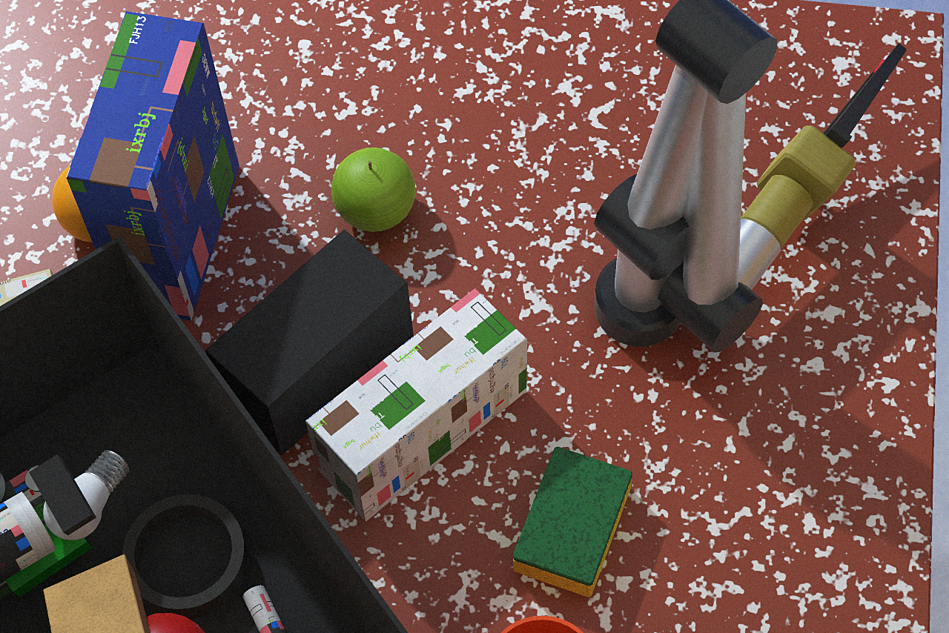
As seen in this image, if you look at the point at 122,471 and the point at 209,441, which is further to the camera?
the point at 209,441

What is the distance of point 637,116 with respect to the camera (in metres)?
1.659

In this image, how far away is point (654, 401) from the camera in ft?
5.012

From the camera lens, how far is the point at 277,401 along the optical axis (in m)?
1.437

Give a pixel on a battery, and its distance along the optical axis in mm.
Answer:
[263,611], 1428 mm

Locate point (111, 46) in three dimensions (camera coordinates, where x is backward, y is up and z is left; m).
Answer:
(-1.710, 0.248, 0.333)

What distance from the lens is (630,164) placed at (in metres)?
1.636

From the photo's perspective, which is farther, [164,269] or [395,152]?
[395,152]

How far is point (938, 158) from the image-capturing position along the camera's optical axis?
1.631 metres

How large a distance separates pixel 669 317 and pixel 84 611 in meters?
0.526

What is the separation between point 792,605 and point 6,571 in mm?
595

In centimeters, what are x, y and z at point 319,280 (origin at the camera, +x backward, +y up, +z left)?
(-148.2, 2.9, 12.3)

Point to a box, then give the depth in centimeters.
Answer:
(313,337), 145.8 centimeters

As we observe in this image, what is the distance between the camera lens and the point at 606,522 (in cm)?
144.4

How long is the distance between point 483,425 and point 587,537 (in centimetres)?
13.9

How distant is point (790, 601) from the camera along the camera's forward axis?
4.739 ft

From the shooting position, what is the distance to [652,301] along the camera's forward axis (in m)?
1.513

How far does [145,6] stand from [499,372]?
537mm

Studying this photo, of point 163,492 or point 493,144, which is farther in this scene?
point 493,144
